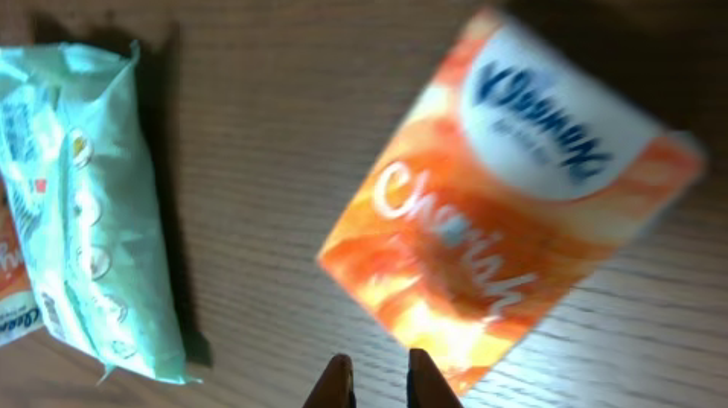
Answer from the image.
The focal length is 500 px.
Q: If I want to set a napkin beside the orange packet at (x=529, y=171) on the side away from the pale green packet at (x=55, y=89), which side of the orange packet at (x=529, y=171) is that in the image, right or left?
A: right
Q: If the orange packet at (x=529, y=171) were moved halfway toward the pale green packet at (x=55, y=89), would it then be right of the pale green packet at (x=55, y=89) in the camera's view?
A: yes
